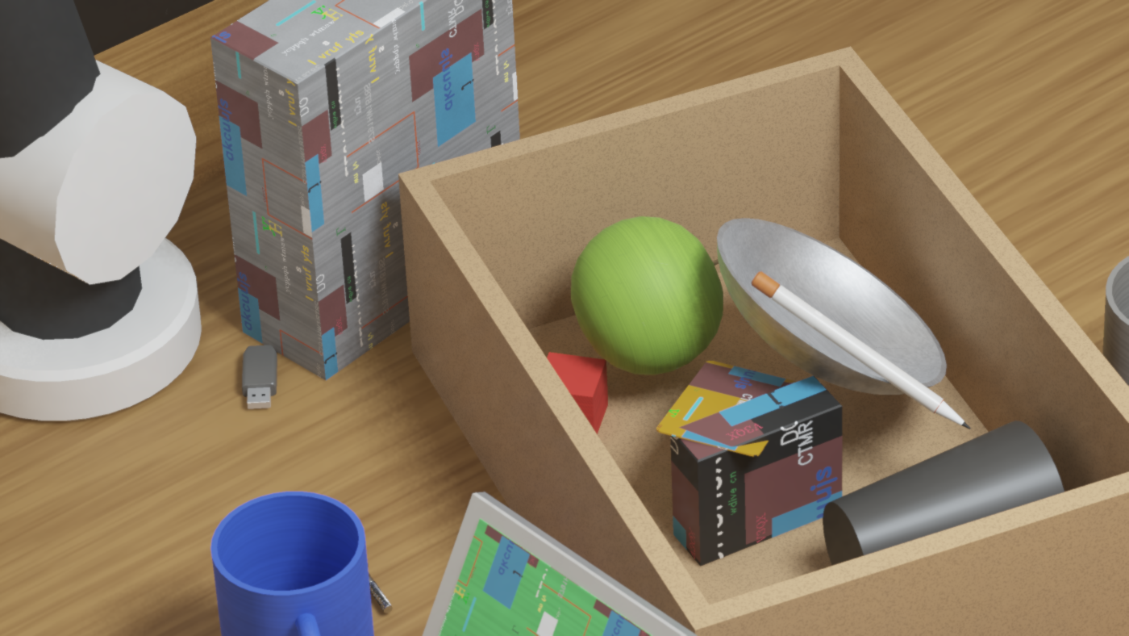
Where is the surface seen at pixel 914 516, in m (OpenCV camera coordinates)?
(0.171, 0.097, 2.155)

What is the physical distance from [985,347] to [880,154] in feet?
0.429

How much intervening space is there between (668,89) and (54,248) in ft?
1.455

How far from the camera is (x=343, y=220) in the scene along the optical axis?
2305 mm

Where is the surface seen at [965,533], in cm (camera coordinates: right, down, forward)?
(18.7, 10.0, 206.3)

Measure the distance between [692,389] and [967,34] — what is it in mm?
429

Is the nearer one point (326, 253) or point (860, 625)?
point (860, 625)

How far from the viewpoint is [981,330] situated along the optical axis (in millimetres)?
2266

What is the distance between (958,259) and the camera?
2.269 metres

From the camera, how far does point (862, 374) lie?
2.196 m

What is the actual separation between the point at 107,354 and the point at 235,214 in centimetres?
10.0

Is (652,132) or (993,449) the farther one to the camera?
(652,132)

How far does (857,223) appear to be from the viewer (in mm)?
2393

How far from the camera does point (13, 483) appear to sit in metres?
2.299

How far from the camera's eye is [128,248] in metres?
2.297

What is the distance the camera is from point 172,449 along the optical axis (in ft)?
7.594

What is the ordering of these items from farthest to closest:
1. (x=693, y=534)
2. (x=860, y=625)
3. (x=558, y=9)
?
(x=558, y=9) > (x=693, y=534) > (x=860, y=625)
